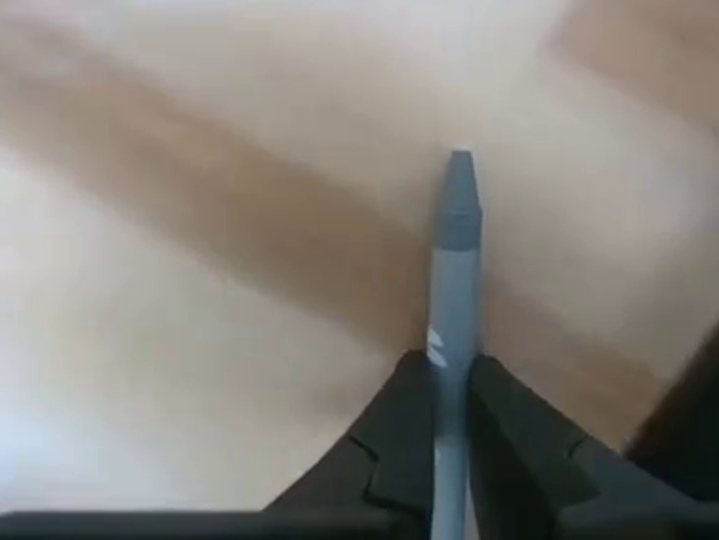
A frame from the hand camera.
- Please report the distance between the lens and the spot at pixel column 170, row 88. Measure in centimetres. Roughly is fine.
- Close to 9 cm.
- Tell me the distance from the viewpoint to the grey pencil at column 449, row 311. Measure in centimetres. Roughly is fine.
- Depth: 10 cm.
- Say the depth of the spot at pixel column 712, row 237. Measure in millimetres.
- Estimated at 100 mm.
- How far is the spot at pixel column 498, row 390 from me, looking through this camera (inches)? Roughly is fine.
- Maybe 4 in.
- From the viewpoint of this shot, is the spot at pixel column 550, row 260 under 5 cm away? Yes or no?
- no
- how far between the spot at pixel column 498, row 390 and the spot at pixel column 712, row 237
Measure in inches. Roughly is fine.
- Estimated: 2 in.
